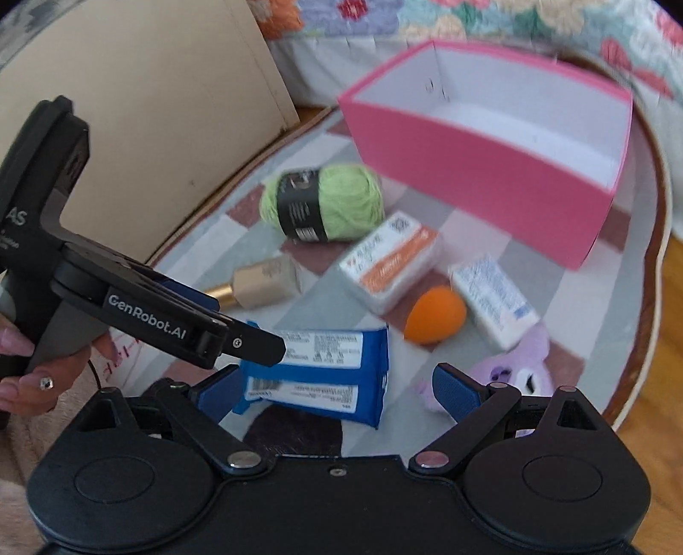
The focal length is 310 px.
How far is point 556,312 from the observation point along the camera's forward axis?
8.95 inches

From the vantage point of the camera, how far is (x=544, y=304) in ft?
0.768

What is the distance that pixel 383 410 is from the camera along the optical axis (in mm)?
233

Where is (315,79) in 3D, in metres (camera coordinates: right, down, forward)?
(-0.039, -0.377, 0.461)

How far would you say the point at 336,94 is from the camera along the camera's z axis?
469mm

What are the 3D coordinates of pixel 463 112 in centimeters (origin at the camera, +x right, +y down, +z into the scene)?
(18.3, -26.6, 37.8)

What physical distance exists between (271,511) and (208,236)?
41.2 centimetres

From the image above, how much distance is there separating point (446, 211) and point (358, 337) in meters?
0.165

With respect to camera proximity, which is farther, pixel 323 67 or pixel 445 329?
pixel 323 67

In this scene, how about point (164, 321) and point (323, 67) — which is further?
point (323, 67)

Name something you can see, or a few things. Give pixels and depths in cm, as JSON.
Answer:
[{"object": "purple plush toy", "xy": [512, 372], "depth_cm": 18.6}]

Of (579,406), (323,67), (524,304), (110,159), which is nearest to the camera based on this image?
(579,406)

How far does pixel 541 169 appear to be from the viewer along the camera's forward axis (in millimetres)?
183

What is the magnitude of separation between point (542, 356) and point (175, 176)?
48.7 cm

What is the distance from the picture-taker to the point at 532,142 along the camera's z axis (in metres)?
0.312

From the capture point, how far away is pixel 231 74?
36.9 cm

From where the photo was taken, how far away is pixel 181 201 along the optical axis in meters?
0.426

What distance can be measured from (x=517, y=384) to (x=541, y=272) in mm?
127
